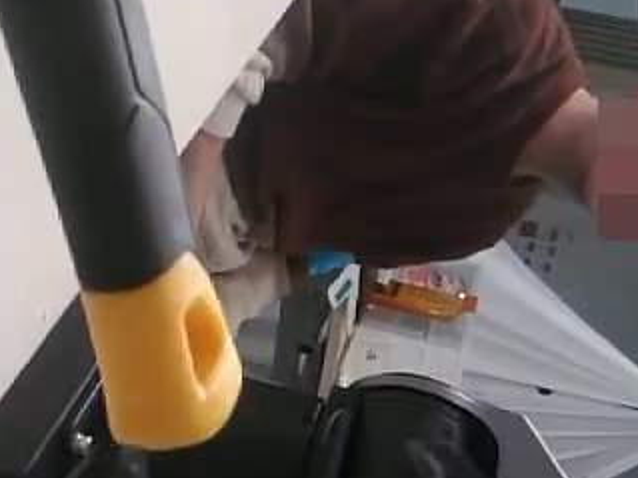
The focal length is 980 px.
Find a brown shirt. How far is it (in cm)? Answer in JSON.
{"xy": [433, 55], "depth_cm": 98.9}
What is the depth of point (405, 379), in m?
0.387
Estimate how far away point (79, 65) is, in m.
0.148
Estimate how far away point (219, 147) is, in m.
0.975
